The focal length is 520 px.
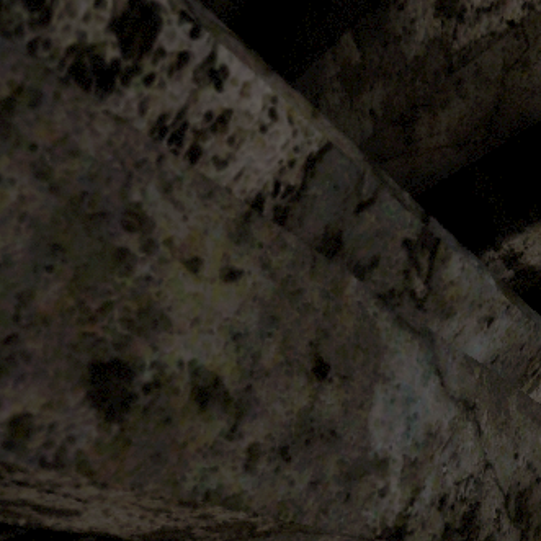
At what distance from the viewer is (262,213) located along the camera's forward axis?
59 centimetres

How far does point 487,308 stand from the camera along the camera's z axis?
0.83 m

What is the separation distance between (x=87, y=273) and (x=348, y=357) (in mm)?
348

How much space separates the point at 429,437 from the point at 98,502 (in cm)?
49

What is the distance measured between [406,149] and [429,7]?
395mm

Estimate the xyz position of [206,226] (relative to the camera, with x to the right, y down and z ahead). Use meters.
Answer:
(-0.07, -0.04, 0.54)

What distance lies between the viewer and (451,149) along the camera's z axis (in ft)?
3.56

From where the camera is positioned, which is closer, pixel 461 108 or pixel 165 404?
pixel 165 404

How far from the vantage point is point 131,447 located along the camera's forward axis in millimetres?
458

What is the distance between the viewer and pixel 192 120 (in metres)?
0.53

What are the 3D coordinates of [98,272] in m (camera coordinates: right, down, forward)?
(-0.15, 0.00, 0.46)

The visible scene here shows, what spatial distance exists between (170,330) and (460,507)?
0.59m

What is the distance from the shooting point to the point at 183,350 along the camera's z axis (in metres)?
0.51

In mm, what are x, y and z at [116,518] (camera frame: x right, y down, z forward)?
(-179, 289, 566)

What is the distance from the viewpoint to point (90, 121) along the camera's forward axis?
1.57ft

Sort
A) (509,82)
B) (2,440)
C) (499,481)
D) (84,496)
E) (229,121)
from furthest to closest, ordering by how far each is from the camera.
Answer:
1. (509,82)
2. (499,481)
3. (229,121)
4. (84,496)
5. (2,440)

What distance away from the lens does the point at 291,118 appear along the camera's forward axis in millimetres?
577

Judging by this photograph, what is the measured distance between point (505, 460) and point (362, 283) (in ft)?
1.59

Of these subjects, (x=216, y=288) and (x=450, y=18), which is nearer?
(x=216, y=288)

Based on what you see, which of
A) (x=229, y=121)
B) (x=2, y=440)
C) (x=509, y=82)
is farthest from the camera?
(x=509, y=82)

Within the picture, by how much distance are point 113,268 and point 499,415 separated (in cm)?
73

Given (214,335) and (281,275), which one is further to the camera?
(281,275)

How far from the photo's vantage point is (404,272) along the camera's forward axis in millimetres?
722
